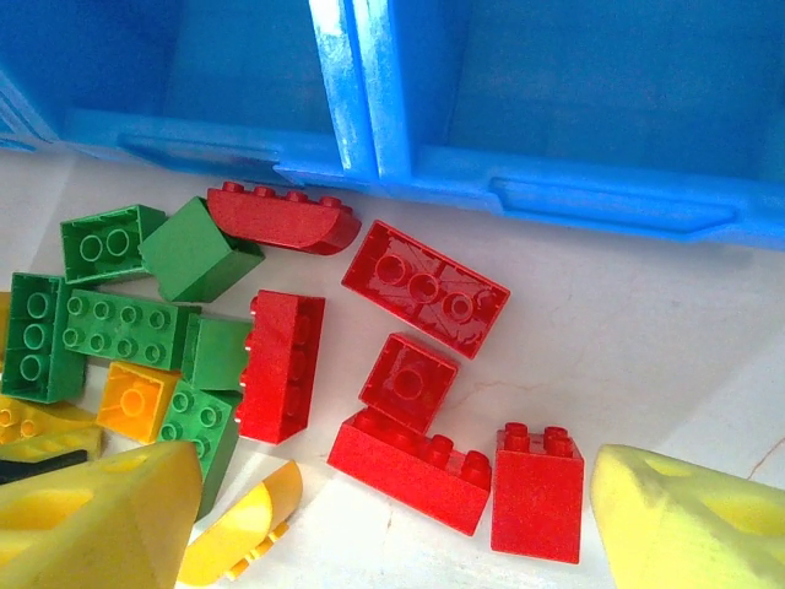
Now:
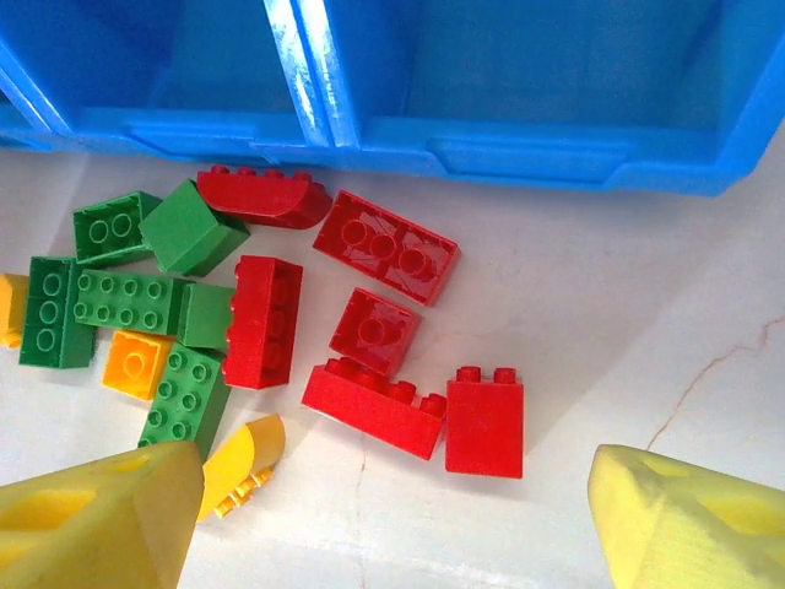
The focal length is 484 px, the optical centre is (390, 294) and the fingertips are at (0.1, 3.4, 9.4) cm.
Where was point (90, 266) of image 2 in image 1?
[80, 286]
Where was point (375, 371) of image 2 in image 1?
[411, 429]
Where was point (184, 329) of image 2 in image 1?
[192, 367]
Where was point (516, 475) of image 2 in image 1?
[572, 560]
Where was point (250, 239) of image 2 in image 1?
[264, 263]
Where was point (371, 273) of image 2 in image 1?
[406, 315]
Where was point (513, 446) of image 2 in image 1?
[569, 528]
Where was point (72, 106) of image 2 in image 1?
[60, 108]
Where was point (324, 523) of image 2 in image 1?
[344, 581]
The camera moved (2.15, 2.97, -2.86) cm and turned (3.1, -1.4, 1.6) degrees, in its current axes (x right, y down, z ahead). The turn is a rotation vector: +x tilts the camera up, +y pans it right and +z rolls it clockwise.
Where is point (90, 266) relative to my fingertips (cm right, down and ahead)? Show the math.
In image 1: (80, 286)
Lens distortion: small
Without the rotation = (80, 286) rotated by (-3.1, 1.4, -1.6) degrees = (96, 320)
Parallax in y = 320 - 266 = 54 px
Pixels from centre = 320 - 294 = 26 px
Depth = (focal length · move down - pixels from centre · move ahead) / parallax = (484 · 2.97 - 26 · (-2.86)) / 54 = (1437.48 - (-74.36)) / 54 = 1511.84 / 54 = 28.0 cm
Right of the camera ≈ -17.6 cm
Down from the camera ≈ -1.6 cm
Offset = (right, down, depth) - fingertips = (-17.6, -1.6, 28.0) - (0.1, 3.4, 9.4) = (-17.7, -5.0, 18.6) cm
Would closing now pinch that exact spot? no
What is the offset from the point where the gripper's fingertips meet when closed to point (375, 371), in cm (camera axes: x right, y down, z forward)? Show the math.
In image 1: (411, 429)
Lens distortion: small
Without the rotation = (411, 429) rotated by (-3.1, 1.4, -1.6) degrees = (428, 457)
Parallax in y = 457 - 371 = 86 px
Pixels from centre = 457 - 294 = 163 px
Depth = (focal length · move down - pixels from centre · move ahead) / parallax = (484 · 2.97 - 163 · (-2.86)) / 86 = (1437.48 - (-466.18)) / 86 = 1903.66 / 86 = 22.1 cm
Right of the camera = (x - centre x) · depth / focal length = (375 - 390) · 22.1 / 484 = -0.7 cm
Down from the camera = (y - centre y) · depth / focal length = (371 - 294) · 22.1 / 484 = 3.5 cm
Offset = (right, down, depth) - fingertips = (-0.7, 3.5, 22.1) - (0.1, 3.4, 9.4) = (-0.8, 0.1, 12.7) cm
Would closing now pinch that exact spot? no
